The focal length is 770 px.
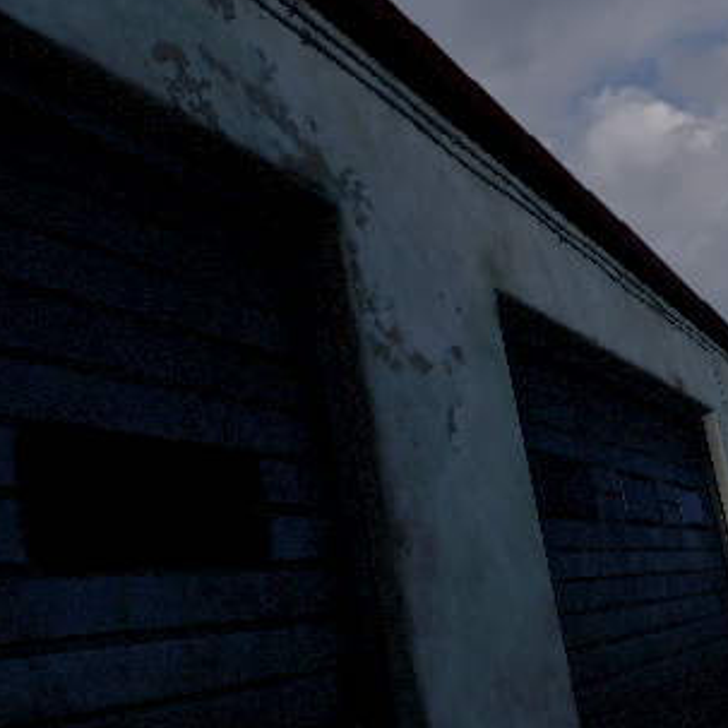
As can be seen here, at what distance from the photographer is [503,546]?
9.42 ft

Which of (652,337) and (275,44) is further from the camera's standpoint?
(652,337)

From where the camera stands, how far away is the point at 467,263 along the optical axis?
11.3 feet

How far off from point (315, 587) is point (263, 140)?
4.54 feet

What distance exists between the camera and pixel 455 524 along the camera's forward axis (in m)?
2.68

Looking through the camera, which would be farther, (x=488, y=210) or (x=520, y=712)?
(x=488, y=210)

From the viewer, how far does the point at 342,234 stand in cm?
281

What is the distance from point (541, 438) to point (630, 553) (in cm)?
107

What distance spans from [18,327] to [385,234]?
1421mm

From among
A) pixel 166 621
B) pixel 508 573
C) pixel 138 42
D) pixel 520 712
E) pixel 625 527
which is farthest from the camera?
pixel 625 527

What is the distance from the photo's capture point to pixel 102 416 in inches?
79.0

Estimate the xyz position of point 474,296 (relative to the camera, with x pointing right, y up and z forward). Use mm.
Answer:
(488, 277, 3397)

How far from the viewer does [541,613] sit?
2.92 meters

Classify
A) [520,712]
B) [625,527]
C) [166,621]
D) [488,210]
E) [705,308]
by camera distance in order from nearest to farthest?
1. [166,621]
2. [520,712]
3. [488,210]
4. [625,527]
5. [705,308]

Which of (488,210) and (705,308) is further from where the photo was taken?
(705,308)

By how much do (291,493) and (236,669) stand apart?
0.58m

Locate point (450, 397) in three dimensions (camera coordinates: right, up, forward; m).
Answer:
(0.34, -0.13, 2.95)

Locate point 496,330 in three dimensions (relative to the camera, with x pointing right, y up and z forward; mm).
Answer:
(594, 141, 3452)

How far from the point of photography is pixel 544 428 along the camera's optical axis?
3.90 metres

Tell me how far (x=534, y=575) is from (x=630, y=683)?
4.27ft

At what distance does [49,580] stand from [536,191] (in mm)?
3404

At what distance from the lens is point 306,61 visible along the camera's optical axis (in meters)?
2.99

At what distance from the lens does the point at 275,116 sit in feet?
8.95
